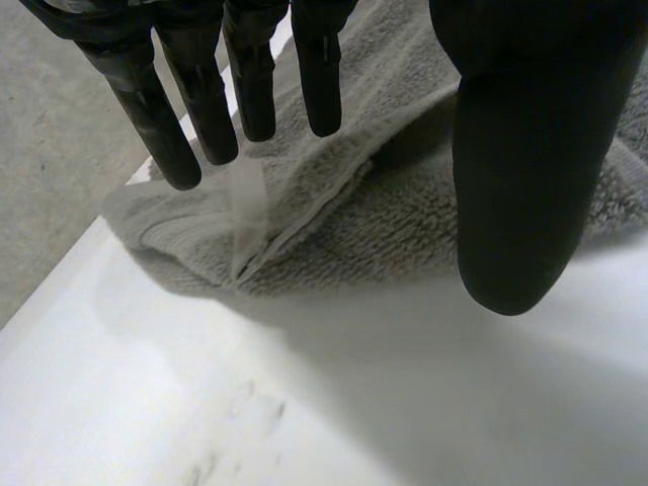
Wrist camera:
Question: Which of the spot at (222, 346) and the spot at (37, 466) is at the greater distance from the camera? Answer in a sentence.
Answer: Of the spot at (222, 346) and the spot at (37, 466), the more remote from the camera is the spot at (37, 466).

Question: Which of the spot at (572, 396) and the spot at (45, 399) is at the greater distance from the camera? Answer in a sentence.
Answer: Of the spot at (572, 396) and the spot at (45, 399), the more remote from the camera is the spot at (45, 399).

Question: Which of the spot at (473, 343) and the spot at (625, 464) is at the greater distance from the camera? Answer in a sentence.
Answer: Of the spot at (473, 343) and the spot at (625, 464), the more remote from the camera is the spot at (473, 343).

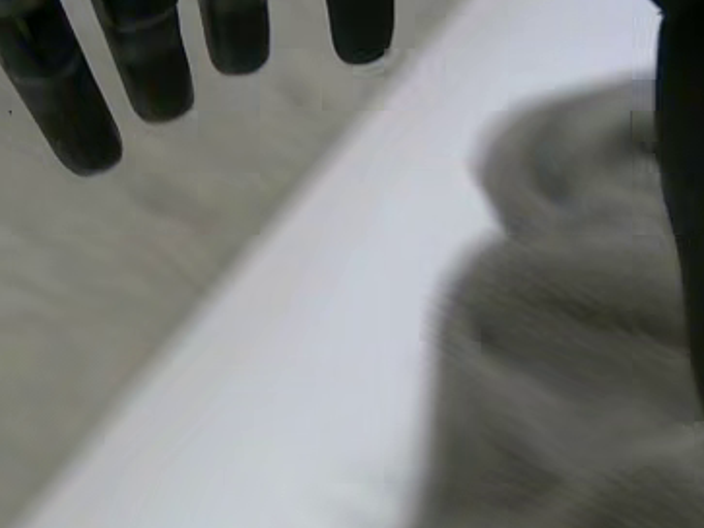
Question: Which of the spot at (464, 33) and the spot at (311, 280) is at the greater distance from the camera? Answer in a sentence.
Answer: Of the spot at (464, 33) and the spot at (311, 280), the more remote from the camera is the spot at (464, 33).

Question: Which of the spot at (278, 503) and the spot at (468, 24) is at the greater distance from the camera? Answer in a sentence.
Answer: Of the spot at (278, 503) and the spot at (468, 24), the more remote from the camera is the spot at (468, 24).

Question: Which of the spot at (214, 92) and the spot at (76, 482) is at the greater distance from the camera? Answer in a sentence.
Answer: Of the spot at (214, 92) and the spot at (76, 482), the more remote from the camera is the spot at (214, 92).

